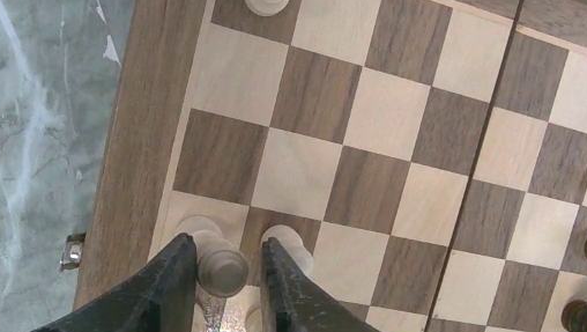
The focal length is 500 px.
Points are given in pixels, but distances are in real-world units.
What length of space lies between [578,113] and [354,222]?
110mm

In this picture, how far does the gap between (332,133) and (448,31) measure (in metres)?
0.061

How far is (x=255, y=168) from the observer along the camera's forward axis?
18.8 cm

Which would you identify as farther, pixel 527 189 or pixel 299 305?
pixel 527 189

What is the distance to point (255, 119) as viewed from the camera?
0.609 feet

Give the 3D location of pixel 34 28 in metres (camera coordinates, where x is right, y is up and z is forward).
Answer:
(-0.098, 0.052, 0.182)

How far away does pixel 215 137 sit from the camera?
0.598 feet

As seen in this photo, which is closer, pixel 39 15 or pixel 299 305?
pixel 299 305

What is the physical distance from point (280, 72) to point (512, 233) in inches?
4.88

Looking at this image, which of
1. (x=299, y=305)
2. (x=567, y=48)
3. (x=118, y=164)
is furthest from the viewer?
(x=567, y=48)

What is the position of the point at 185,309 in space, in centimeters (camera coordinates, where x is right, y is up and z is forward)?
(-2.8, -3.7, 12.4)

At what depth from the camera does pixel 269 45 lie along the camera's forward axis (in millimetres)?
184

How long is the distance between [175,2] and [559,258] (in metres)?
0.198

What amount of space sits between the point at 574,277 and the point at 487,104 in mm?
94

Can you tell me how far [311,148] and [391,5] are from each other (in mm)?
62

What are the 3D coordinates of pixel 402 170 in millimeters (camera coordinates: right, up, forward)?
(43, -2, 205)

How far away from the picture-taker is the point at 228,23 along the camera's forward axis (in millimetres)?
179

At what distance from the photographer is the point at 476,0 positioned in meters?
0.205

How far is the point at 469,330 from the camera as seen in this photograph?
0.735 ft

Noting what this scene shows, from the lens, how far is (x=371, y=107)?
19.8 cm

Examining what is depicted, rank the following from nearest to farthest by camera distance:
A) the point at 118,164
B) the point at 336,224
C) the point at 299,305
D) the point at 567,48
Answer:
the point at 299,305 < the point at 118,164 < the point at 336,224 < the point at 567,48

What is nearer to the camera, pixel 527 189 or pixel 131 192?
pixel 131 192

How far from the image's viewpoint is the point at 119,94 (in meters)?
0.171
